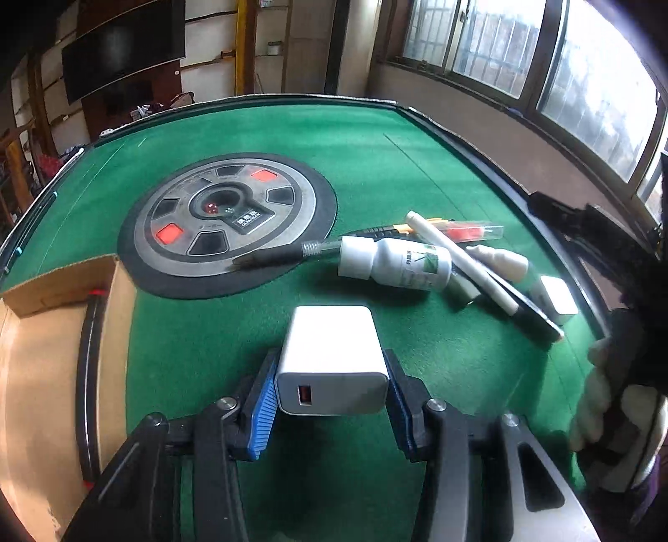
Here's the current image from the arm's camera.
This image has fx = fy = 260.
**Question:** Given the surface at [335, 342] and the surface at [289, 112], return the one closer to the camera.
A. the surface at [335, 342]
B. the surface at [289, 112]
**Answer:** A

**Question:** how far apart the surface at [348, 485] and the surface at [335, 342]
A. 85 millimetres
B. 135 millimetres
**Answer:** A

**Question:** What's the range from the camera to the surface at [200, 118]?
A. 407 millimetres
B. 1748 millimetres
C. 843 millimetres
**Answer:** A

**Question:** At what distance from the camera does the surface at [348, 485] appear?
A. 160 millimetres
B. 108 millimetres
**Answer:** B

**Question:** depth of the surface at [208, 215]
A. 376 millimetres
B. 218 millimetres
**Answer:** B

**Question:** What's the distance from my viewpoint to the surface at [320, 150]?
A. 587 millimetres
B. 174 millimetres
C. 95 millimetres
D. 319 millimetres
**Answer:** D

**Question:** the surface at [425, 157] further than 660 millimetres from cam
A. No
B. Yes
**Answer:** A

